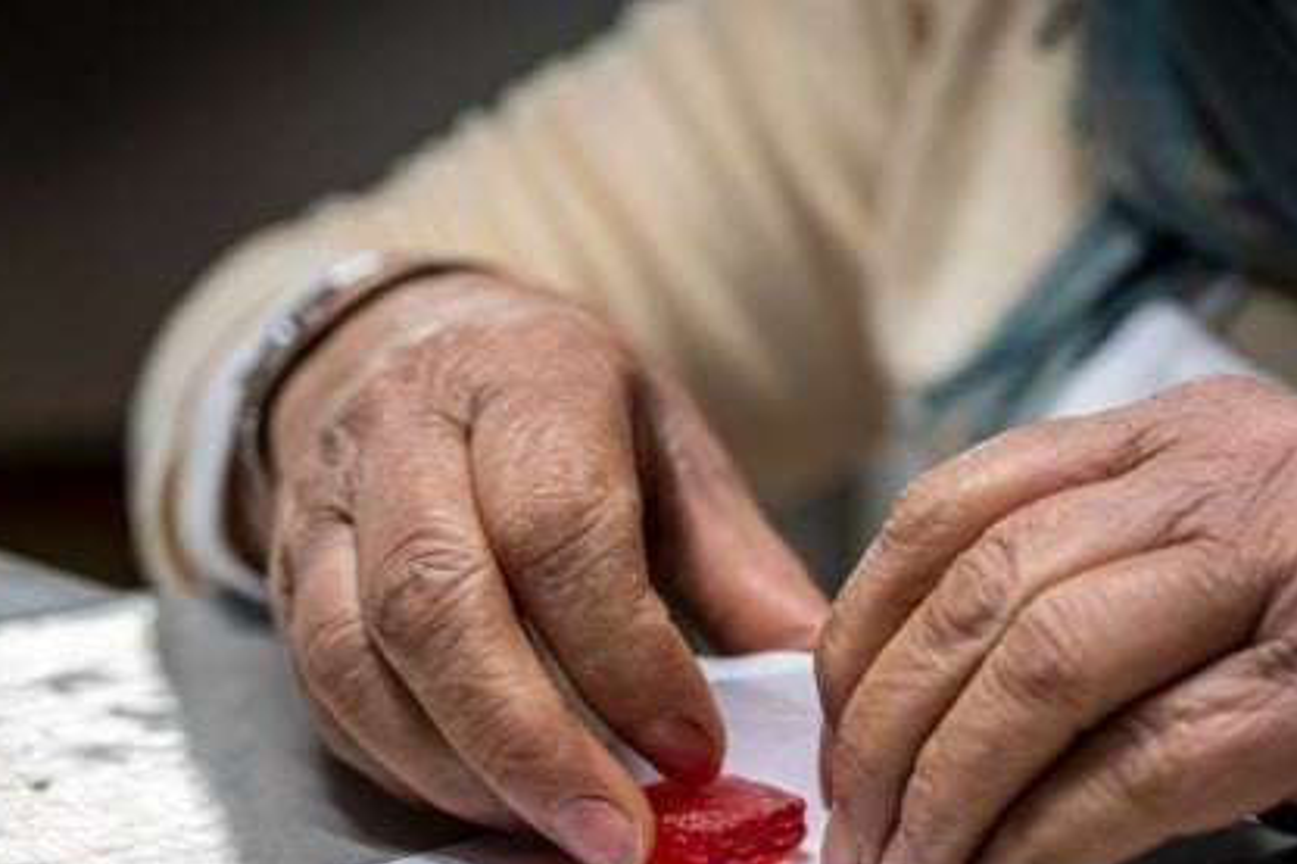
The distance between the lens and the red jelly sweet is 567 millimeters.
